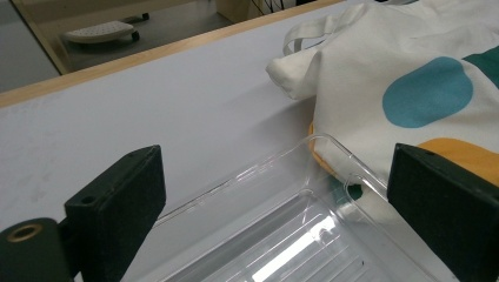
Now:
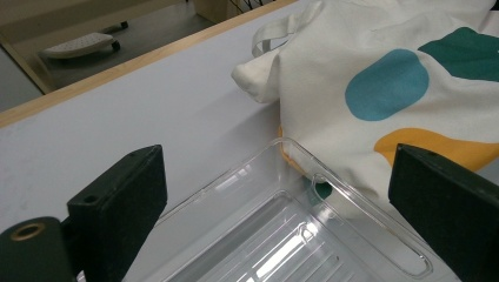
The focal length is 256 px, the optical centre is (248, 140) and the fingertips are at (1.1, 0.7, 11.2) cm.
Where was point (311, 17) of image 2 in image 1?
[352, 18]
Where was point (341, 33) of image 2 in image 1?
[386, 36]
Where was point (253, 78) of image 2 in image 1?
[289, 73]
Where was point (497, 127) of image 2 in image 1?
out of view
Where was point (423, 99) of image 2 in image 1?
[464, 110]
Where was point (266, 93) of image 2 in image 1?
[301, 89]
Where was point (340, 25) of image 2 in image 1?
[384, 27]
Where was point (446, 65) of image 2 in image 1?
[491, 78]
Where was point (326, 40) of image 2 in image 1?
[371, 41]
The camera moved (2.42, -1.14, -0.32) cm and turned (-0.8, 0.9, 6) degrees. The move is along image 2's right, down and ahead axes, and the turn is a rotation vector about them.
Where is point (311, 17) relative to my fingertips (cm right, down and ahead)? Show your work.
Match in image 1: (352, 18)
Lens distortion: small
Without the rotation = (352, 18) rotated by (0.8, -0.9, -6) degrees = (335, 4)
Shift in x = 335 − 311 = 24 px
Pixels from centre = 335 − 248 = 87 px
Depth = (focal length × move right − pixels from centre × move ahead) / shift = (256 × 2.42 − 87 × (-0.32)) / 24 = (619.52 − (-27.84)) / 24 = 647.36 / 24 = 27.0 cm
Right of the camera ≈ 6.7 cm
Down from the camera ≈ -13.2 cm
From the fingertips = (right, down, depth) − fingertips = (6.7, -13.2, 27.0) − (1.1, 0.7, 11.2) = (5.6, -13.9, 15.8) cm
Would closing now pinch that exact spot? no
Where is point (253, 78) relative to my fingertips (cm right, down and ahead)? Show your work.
Match in image 1: (289, 73)
Lens distortion: small
Without the rotation = (289, 73) rotated by (0.8, -0.9, -6) degrees = (278, 66)
Shift in x = 278 − 253 = 25 px
Pixels from centre = 278 − 248 = 30 px
Depth = (focal length × move right − pixels from centre × move ahead) / shift = (256 × 2.42 − 30 × (-0.32)) / 25 = (619.52 − (-9.6)) / 25 = 629.12 / 25 = 25.2 cm
Right of the camera = (x − centre x) × depth / focal length = (253 − 248) × 25.2 / 256 = 0.5 cm
Down from the camera = (y − centre y) × depth / focal length = (78 − 140) × 25.2 / 256 = -6.1 cm
From the fingertips = (right, down, depth) − fingertips = (0.5, -6.1, 25.2) − (1.1, 0.7, 11.2) = (-0.6, -6.8, 14.0) cm
Would closing now pinch that exact spot? no
